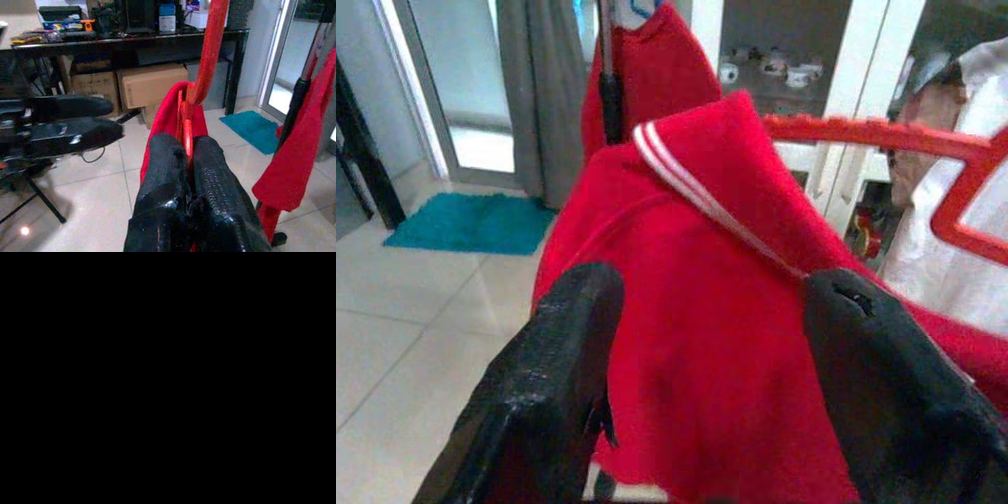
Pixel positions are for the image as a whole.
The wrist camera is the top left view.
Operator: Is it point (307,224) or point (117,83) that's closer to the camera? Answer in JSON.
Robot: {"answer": "point (307,224)"}
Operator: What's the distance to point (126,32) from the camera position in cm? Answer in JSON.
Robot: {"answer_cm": 117.0}
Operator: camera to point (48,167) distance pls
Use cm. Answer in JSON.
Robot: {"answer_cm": 120.5}
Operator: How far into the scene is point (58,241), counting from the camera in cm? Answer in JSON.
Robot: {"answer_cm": 87.8}
